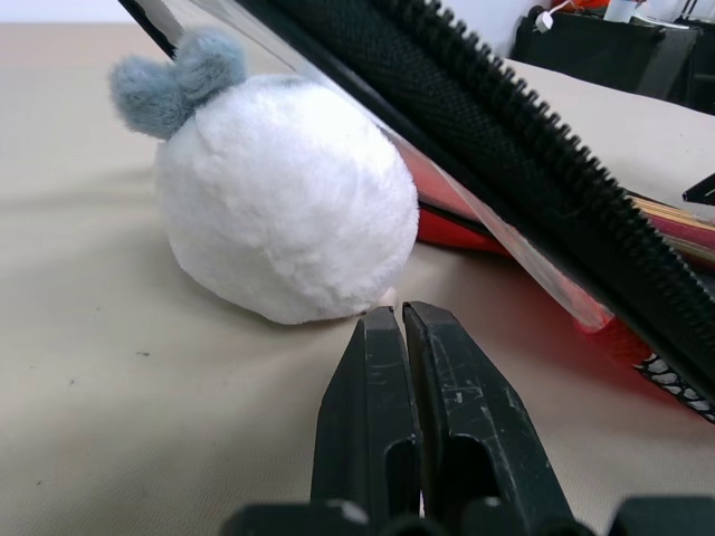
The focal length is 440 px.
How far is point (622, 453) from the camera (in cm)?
13.0
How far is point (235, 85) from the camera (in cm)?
11.8
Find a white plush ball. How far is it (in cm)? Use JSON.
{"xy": [280, 201], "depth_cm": 11.2}
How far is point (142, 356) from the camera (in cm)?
13.3
